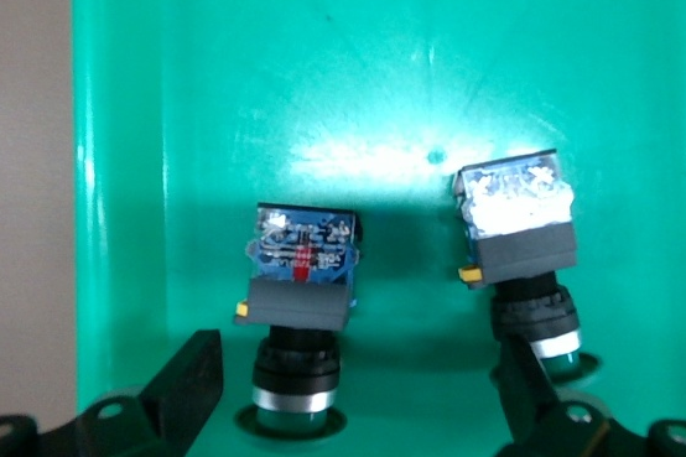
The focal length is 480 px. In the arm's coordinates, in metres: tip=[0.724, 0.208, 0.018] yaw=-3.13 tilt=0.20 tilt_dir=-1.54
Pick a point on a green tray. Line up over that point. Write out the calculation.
Green tray: at (326, 39)
Going straight down, the gripper lands at: (368, 331)
Offset right in the picture ≈ -0.016 m
Offset up in the picture ≈ 0.114 m
Picture right, in the arm's axes = (cos(yaw), sin(yaw)) = (cos(-3.13), sin(-3.13)) = (-1.000, -0.012)
Picture up, in the arm's axes = (-sin(yaw), cos(yaw)) = (0.012, -1.000)
Move = offset right × picture right + offset up × picture up = -0.016 × (-1.000, -0.012) + 0.114 × (0.012, -1.000) = (0.017, -0.114) m
Target = tip + move = (0.724, 0.208) + (0.017, -0.114) = (0.741, 0.094) m
Length of the move = √(0.017² + (-0.114)²) = 0.115 m
Lined up before moving (within 0.02 m)? 0.115 ≥ 0.02, so no
